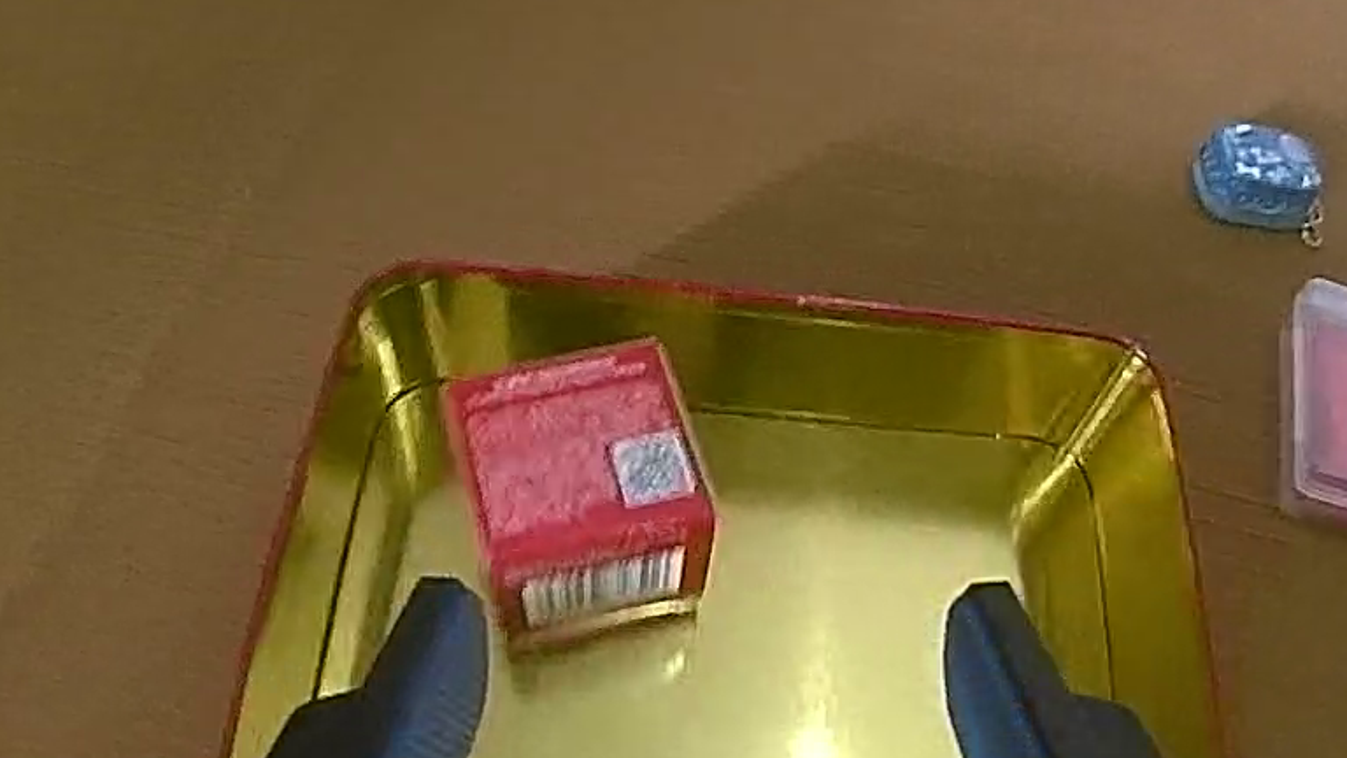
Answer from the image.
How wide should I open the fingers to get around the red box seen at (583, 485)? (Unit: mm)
Just about 48 mm.
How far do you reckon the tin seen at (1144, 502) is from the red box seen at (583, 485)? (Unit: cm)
It's about 13.1 cm.
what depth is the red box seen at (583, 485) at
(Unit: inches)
8.5 in from the camera.
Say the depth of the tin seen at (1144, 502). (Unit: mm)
The tin seen at (1144, 502) sits about 240 mm away.
